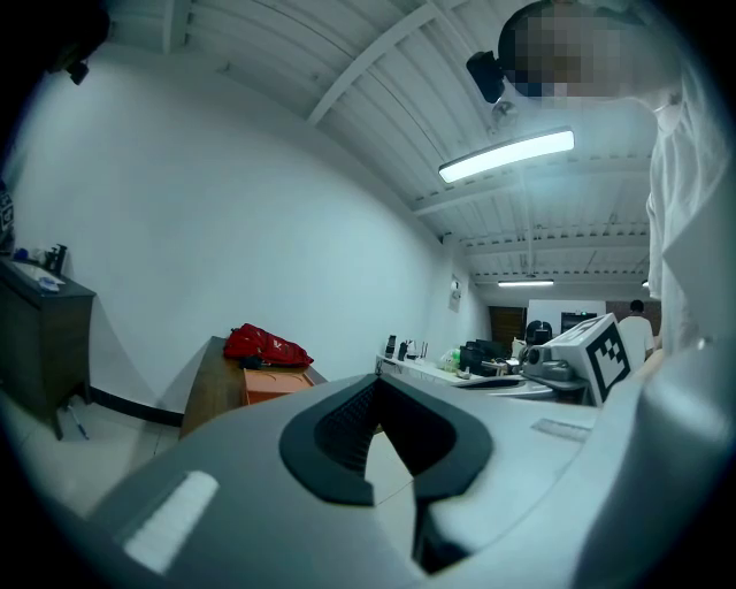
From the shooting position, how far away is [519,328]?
449.1 cm

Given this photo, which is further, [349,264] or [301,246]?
[349,264]

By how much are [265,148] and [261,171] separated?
232mm

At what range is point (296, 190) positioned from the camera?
1250 mm

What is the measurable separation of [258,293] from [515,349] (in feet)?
10.729

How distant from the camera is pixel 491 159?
1.033 metres

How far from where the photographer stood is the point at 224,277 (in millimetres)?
951

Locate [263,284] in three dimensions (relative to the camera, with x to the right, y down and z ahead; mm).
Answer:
(-769, -67, 1134)

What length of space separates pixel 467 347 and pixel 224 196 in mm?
4071

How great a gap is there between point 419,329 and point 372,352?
0.965 meters

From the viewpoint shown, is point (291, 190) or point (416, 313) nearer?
point (291, 190)

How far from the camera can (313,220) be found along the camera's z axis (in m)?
1.377

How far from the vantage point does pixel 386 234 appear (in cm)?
201.0

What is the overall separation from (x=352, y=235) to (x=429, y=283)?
1.583m

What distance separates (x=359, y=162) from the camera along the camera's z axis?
169.9 centimetres

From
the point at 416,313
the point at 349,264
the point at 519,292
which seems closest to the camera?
the point at 349,264

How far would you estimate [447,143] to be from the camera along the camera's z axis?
1.374 m

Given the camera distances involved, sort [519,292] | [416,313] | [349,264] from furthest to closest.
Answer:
[519,292]
[416,313]
[349,264]

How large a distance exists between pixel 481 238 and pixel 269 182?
3375 mm

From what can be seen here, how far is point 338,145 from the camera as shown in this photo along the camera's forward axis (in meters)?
1.503

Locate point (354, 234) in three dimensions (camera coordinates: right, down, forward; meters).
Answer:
(-0.161, -0.602, 1.684)

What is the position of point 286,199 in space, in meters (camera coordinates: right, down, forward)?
(-0.668, -0.754, 1.206)

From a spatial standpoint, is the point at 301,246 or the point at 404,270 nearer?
the point at 301,246
